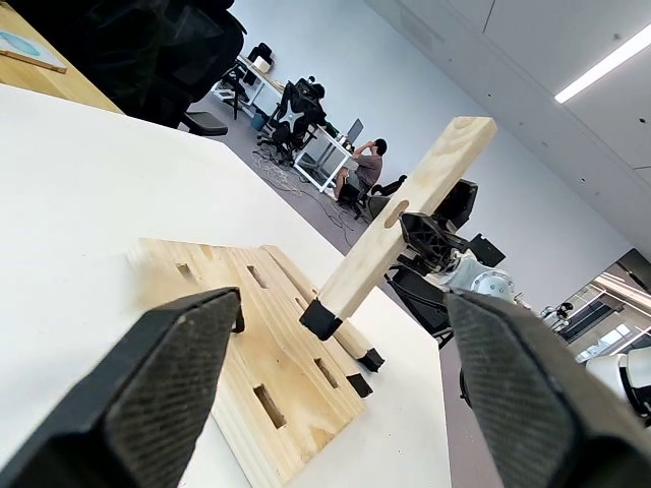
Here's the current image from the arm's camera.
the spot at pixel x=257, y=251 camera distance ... 16 inches
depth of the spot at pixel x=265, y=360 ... 11 inches
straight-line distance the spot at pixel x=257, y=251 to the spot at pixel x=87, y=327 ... 9 inches
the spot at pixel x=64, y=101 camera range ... 17 inches
